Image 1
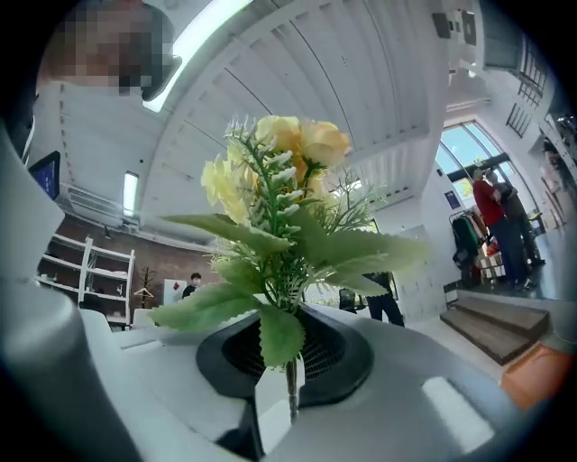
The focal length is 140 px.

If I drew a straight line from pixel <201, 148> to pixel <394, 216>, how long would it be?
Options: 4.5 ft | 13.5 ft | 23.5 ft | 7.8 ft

13.5 ft

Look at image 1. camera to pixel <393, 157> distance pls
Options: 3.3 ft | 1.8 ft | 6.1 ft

6.1 ft

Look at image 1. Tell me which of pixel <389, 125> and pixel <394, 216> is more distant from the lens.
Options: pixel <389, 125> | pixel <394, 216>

pixel <394, 216>

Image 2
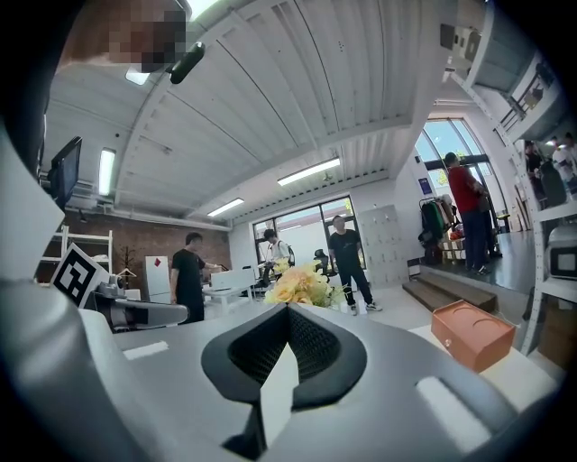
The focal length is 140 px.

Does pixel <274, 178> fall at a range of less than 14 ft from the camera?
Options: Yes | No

Yes

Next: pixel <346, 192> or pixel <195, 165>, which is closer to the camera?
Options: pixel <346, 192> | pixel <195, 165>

pixel <195, 165>

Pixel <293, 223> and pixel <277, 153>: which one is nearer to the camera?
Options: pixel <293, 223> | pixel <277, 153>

pixel <277, 153>

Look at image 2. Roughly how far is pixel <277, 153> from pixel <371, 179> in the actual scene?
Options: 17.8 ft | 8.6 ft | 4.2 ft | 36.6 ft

8.6 ft

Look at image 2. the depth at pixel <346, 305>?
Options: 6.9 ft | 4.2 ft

6.9 ft

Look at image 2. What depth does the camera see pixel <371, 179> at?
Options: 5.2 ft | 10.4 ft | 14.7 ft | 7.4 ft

10.4 ft

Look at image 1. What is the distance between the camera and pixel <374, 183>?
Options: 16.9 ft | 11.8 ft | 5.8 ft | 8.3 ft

8.3 ft

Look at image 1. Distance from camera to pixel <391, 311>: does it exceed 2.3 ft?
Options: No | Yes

Yes

